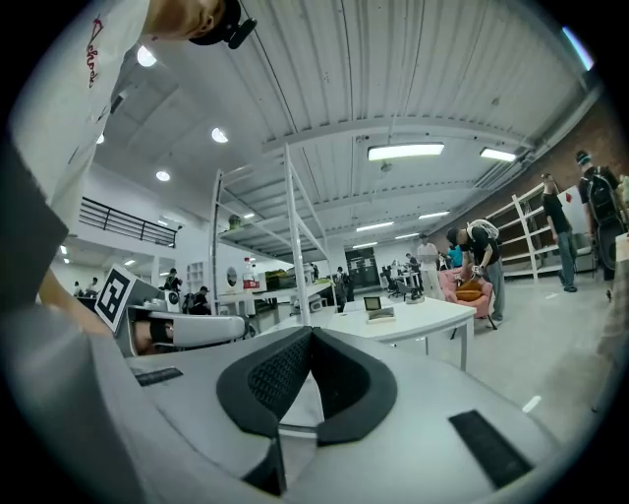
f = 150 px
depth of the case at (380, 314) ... 82 cm
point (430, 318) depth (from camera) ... 61 cm
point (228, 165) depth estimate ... 203 cm
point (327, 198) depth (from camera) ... 333 cm
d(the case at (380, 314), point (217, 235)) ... 117 cm
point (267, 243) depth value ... 127 cm
